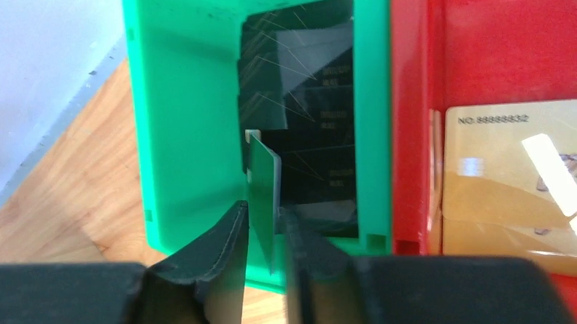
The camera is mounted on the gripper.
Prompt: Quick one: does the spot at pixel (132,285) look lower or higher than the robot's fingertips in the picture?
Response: lower

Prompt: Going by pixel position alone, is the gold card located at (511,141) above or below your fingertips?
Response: above

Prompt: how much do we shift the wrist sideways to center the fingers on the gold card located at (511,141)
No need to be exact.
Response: 0.11 m right

